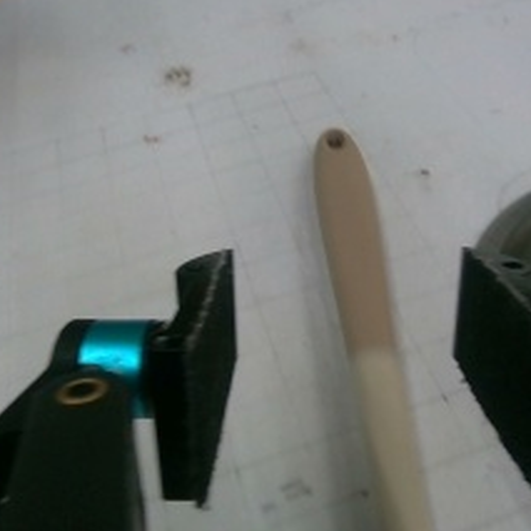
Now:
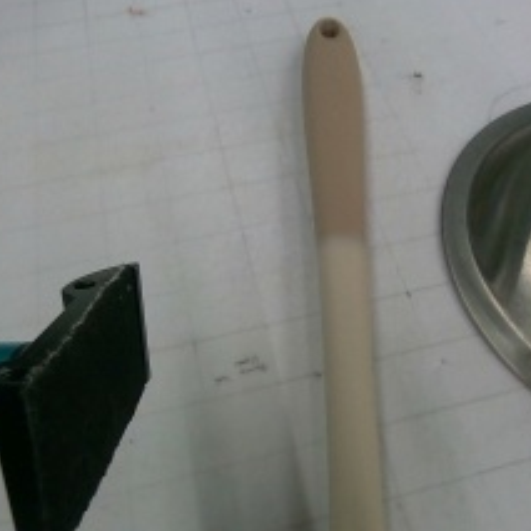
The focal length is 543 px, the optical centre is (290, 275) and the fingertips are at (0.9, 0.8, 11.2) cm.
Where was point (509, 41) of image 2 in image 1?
[507, 128]
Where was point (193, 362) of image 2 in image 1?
[238, 491]
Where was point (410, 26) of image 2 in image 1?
[410, 124]
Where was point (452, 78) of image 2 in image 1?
[458, 171]
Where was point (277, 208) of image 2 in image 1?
[305, 320]
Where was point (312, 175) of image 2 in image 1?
[335, 283]
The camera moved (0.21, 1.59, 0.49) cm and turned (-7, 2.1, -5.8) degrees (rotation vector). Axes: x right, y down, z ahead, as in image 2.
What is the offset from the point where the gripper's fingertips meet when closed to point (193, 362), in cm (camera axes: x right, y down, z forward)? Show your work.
In image 1: (238, 491)
Lens distortion: small
Corrected for the turn = (238, 491) rotated by (7, -2.1, 5.8) degrees = (203, 411)
Parallax in y = 411 - 362 = 49 px
Pixels from centre = 411 - 275 = 136 px
Depth = (focal length * move down - pixels from centre * move ahead) / parallax = (543 * 1.59 - 136 * 0.49) / 49 = (863.37 - 66.64) / 49 = 796.73 / 49 = 16.3 cm
Right of the camera = (x - centre x) * depth / focal length = (193 - 290) * 16.3 / 543 = -2.9 cm
Down from the camera = (y - centre y) * depth / focal length = (362 - 275) * 16.3 / 543 = 2.6 cm
From the fingertips = (right, down, depth) - fingertips = (-2.9, 2.6, 16.3) - (0.9, 0.8, 11.2) = (-3.8, 1.8, 5.1) cm
Is that point where the fingertips would close? no
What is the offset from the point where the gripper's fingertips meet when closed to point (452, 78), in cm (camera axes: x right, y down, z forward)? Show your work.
In image 1: (458, 171)
Lens distortion: small
Corrected for the turn = (458, 171) rotated by (7, -2.1, 5.8) degrees = (454, 119)
Parallax in y = 119 - 78 = 41 px
Pixels from centre = 119 - 275 = -156 px
Depth = (focal length * move down - pixels from centre * move ahead) / parallax = (543 * 1.59 - (-156) * 0.49) / 41 = (863.37 - (-76.44)) / 41 = 939.81 / 41 = 22.9 cm
Right of the camera = (x - centre x) * depth / focal length = (452 - 290) * 22.9 / 543 = 6.8 cm
Down from the camera = (y - centre y) * depth / focal length = (78 - 275) * 22.9 / 543 = -8.3 cm
From the fingertips = (right, down, depth) - fingertips = (6.8, -8.3, 22.9) - (0.9, 0.8, 11.2) = (5.9, -9.1, 11.7) cm
Is that point where the fingertips would close? no
